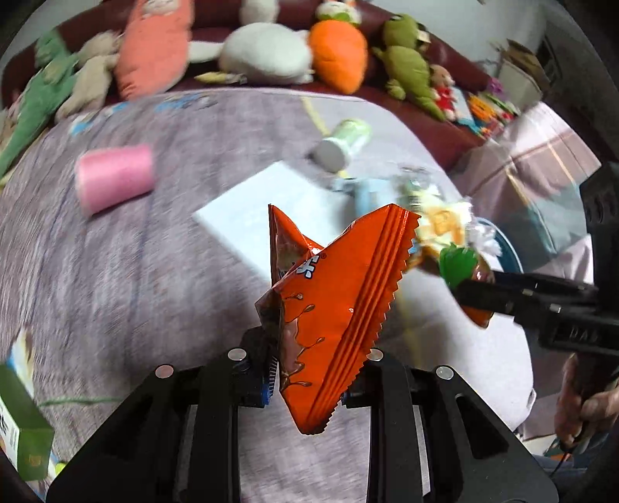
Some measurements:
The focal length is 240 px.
<question>What's the distance to the spot at pixel [240, 427] from the camera position, in m? Format: JSON</question>
<answer>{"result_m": 0.134}</answer>
<question>Looking at this photo, what's the depth of the purple tablecloth at pixel [116, 271], in m? Format: JSON</question>
<answer>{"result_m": 0.173}</answer>
<question>distance from the purple tablecloth at pixel [116, 271] to the crumpled orange snack wrapper at pixel [332, 305], in m? Format: JSON</question>
<answer>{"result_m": 0.212}</answer>
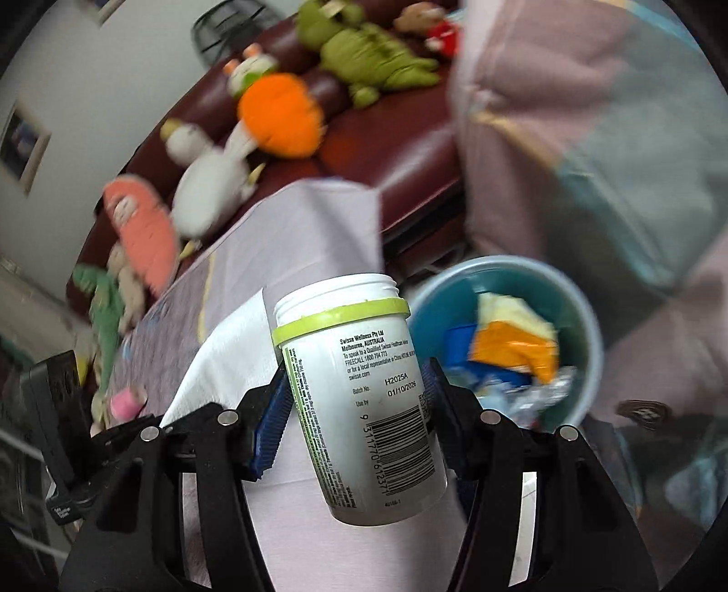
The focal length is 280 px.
<question>What's the distance to the spot at pixel [331, 466] from the camera position, in m? Format: JSON</question>
<answer>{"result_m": 0.082}</answer>
<question>Looking at this photo, what's the depth of the spot at pixel [436, 231], in m? Format: JSON</question>
<answer>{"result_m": 0.626}</answer>
<question>distance from the spot at pixel [415, 175] to the spot at pixel [403, 485], in m? Format: JSON</question>
<answer>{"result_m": 0.532}</answer>
